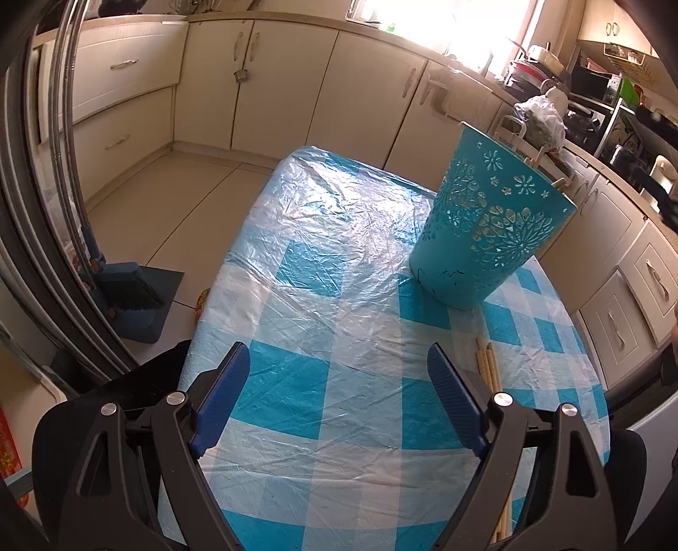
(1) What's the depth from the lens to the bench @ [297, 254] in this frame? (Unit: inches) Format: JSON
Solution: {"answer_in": 9.2}
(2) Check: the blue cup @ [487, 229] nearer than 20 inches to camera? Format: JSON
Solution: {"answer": true}
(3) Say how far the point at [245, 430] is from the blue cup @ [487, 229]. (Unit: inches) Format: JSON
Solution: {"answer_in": 8.7}
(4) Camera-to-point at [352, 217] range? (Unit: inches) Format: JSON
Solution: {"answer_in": 11.9}
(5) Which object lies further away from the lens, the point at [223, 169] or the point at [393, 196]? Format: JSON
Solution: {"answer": "point at [223, 169]"}
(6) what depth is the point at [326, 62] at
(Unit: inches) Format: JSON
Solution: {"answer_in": 31.0}
